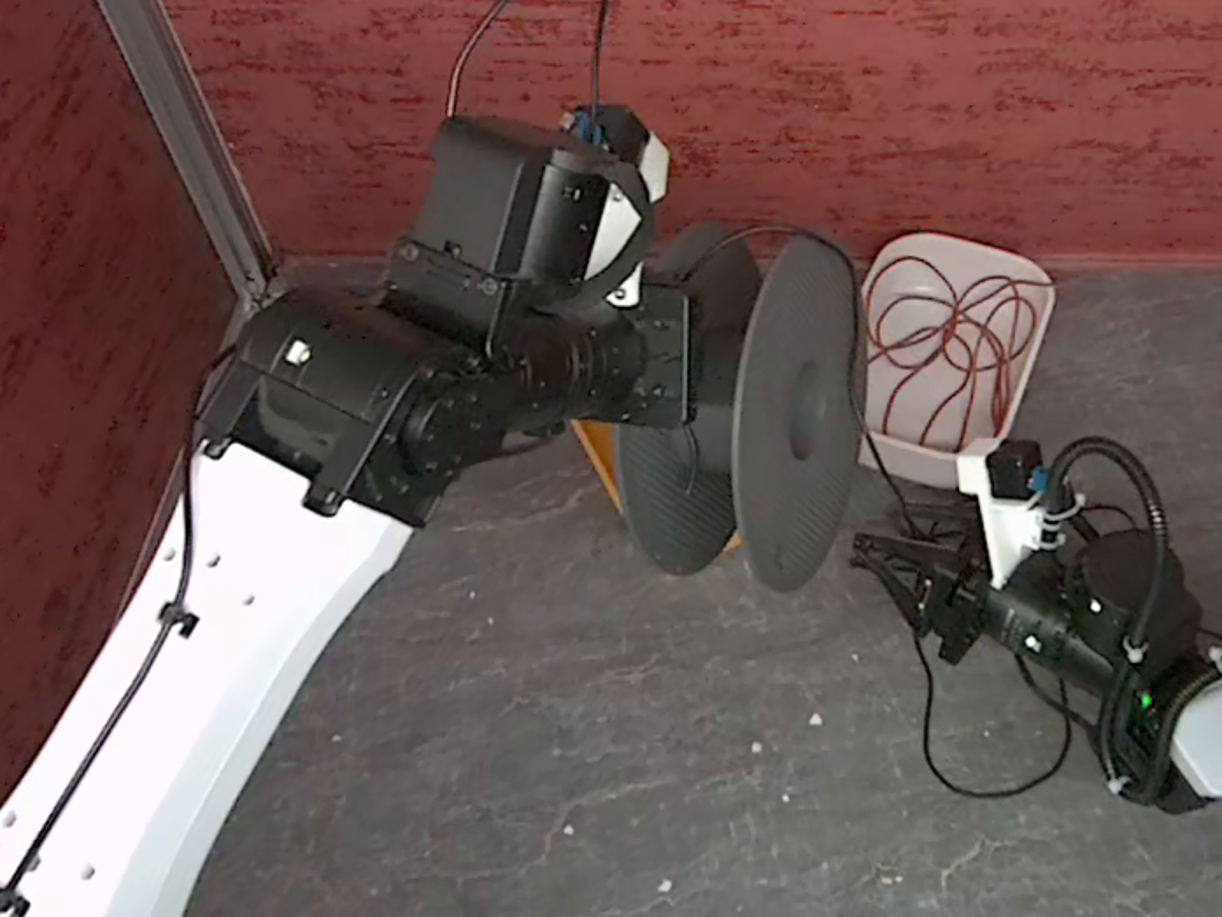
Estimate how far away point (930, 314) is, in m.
1.181
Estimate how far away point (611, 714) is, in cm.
94.8
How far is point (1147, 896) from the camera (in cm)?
86.6
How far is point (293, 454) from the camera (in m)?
0.424
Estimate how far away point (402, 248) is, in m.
0.482
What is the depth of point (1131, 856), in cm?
88.2
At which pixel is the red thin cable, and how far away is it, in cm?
(975, 323), 117.8 cm
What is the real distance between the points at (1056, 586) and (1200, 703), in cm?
13.9
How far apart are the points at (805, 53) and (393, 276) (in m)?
0.661
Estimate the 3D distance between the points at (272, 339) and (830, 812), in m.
0.602
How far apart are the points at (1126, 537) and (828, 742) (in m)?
0.302
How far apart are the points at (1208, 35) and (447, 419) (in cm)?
83.1
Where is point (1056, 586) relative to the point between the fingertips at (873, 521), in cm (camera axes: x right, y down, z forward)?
11.4, 3.5, -6.9
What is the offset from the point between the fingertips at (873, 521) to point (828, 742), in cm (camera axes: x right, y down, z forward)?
-3.1, 16.8, 4.6
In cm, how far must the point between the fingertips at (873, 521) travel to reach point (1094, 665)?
18.3
